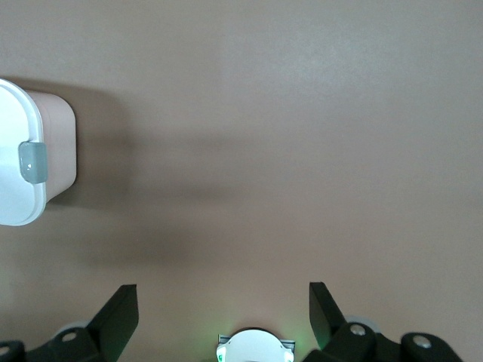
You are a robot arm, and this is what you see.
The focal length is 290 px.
### How long is it, the grey clip seen at [32, 164]? Answer in a sentence.
The overall length of the grey clip seen at [32, 164] works out to 64 millimetres.

### Camera-to-pale pink tub seen at [54, 143] range? Answer in a sentence.
Seen from the camera, the pale pink tub seen at [54, 143] lies at a depth of 496 millimetres.

